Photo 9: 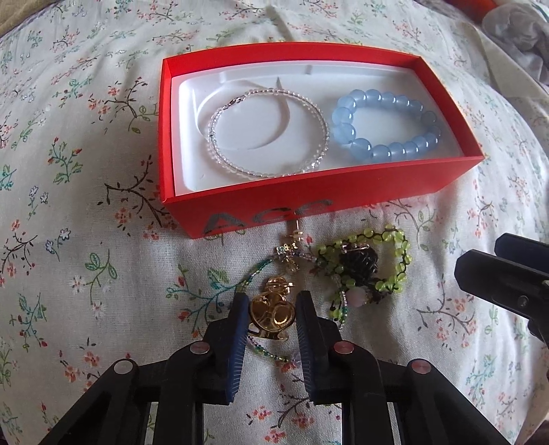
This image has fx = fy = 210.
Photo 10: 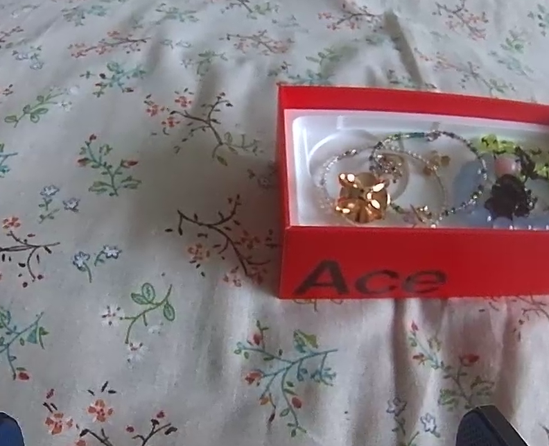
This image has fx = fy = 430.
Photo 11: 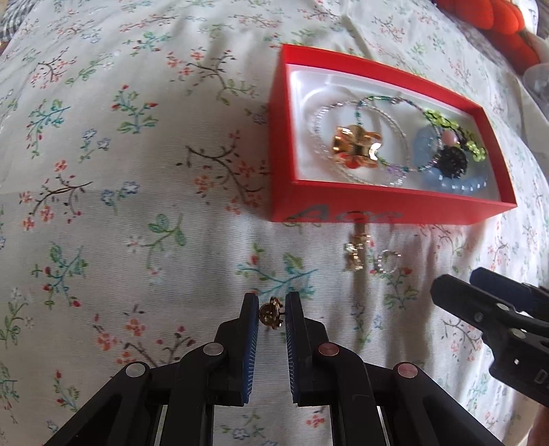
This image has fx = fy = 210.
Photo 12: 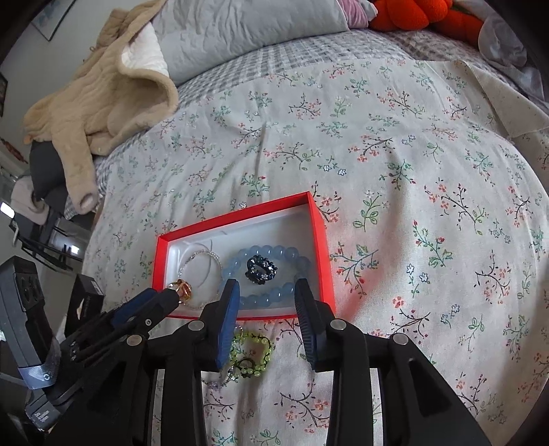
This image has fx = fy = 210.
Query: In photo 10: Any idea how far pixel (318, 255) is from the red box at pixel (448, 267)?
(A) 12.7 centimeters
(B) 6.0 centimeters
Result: (B) 6.0 centimeters
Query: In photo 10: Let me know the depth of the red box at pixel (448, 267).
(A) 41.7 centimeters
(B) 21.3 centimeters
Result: (B) 21.3 centimeters
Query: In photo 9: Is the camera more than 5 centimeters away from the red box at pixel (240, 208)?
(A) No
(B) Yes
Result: (B) Yes
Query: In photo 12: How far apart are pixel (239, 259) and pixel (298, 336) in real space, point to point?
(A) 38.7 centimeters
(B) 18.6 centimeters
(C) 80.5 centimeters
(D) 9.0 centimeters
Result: (D) 9.0 centimeters
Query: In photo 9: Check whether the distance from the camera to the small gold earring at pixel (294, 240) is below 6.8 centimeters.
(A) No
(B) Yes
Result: (A) No
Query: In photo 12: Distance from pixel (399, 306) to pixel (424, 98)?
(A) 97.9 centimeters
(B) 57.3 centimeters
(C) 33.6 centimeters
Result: (C) 33.6 centimeters
